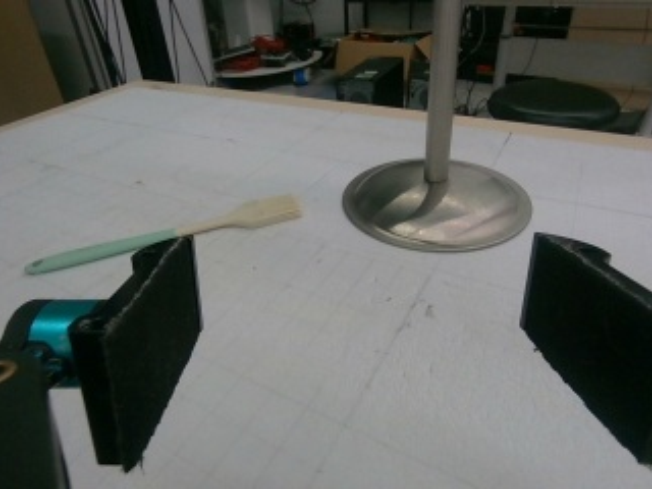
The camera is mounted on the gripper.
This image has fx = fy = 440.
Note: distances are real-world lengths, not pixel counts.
Please determine how far apart the spot at pixel (121,251) and the spot at pixel (186,68) are.
Answer:
236.4cm
Which of the spot at pixel (469,109) and the spot at pixel (357,223) is the camera farther from?
Answer:
the spot at pixel (469,109)
What's the length of the vector from the spot at pixel (357,223) to the spot at pixel (225,47)?
Answer:
327.9cm
How far is the spot at pixel (225,47) from me, looking through this camera?
Answer:
319.3cm
